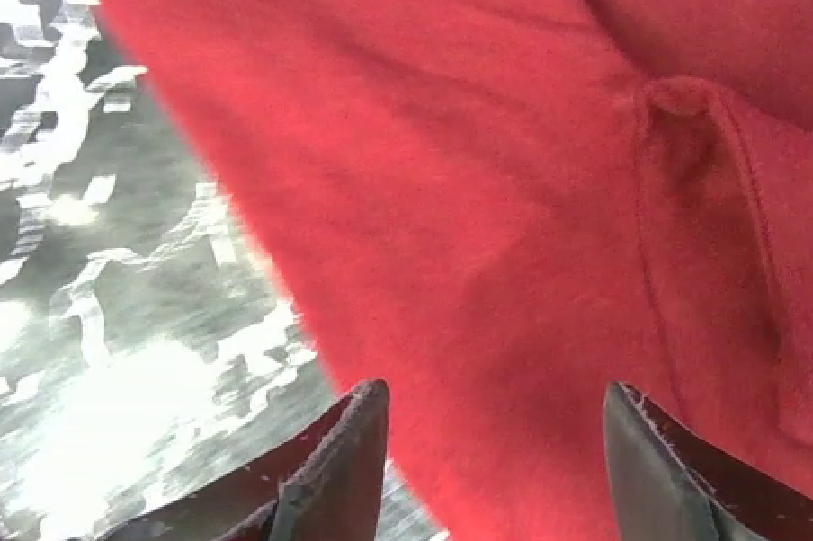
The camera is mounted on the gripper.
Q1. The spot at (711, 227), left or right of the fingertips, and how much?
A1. right by 5 cm

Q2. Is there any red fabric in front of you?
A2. Yes, there is red fabric in view.

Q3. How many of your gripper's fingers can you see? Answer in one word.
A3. Two

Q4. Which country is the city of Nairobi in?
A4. Nairobi is in Kenya.

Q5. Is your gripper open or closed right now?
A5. My gripper is open, with a clear gap between its fingers.

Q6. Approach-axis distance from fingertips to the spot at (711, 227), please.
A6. ~4 cm

